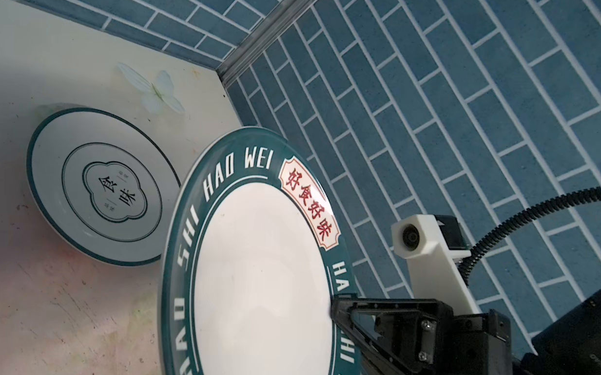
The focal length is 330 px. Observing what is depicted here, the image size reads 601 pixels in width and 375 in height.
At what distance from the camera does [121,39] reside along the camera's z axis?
474 millimetres

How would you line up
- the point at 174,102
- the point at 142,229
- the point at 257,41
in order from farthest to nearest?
the point at 257,41 > the point at 174,102 > the point at 142,229

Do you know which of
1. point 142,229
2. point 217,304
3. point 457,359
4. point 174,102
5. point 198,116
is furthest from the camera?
point 198,116

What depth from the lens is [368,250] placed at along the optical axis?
0.672m

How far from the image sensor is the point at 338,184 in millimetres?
687

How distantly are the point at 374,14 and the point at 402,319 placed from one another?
55.3 cm

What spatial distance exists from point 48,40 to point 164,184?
215 mm

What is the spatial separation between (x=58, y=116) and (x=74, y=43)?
0.146 metres

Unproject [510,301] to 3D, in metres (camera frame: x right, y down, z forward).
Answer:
(0.326, 0.172, 0.590)

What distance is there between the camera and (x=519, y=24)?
1.846 ft

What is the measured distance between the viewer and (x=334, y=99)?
0.680 metres

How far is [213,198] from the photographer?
14.5cm

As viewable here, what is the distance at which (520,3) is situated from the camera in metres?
0.561

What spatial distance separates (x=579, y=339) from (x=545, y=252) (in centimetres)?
40.1

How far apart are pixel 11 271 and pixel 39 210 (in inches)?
2.32

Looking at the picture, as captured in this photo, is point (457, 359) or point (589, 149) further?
point (589, 149)

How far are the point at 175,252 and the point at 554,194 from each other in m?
0.604

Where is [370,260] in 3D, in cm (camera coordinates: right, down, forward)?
(12.8, 13.6, 67.1)

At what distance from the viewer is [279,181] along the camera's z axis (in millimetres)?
201

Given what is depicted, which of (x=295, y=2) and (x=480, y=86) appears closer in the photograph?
(x=480, y=86)

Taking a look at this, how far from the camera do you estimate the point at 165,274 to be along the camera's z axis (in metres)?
0.104

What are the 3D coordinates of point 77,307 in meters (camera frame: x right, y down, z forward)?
(-0.198, 0.099, 0.254)

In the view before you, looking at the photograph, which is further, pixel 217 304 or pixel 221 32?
pixel 221 32
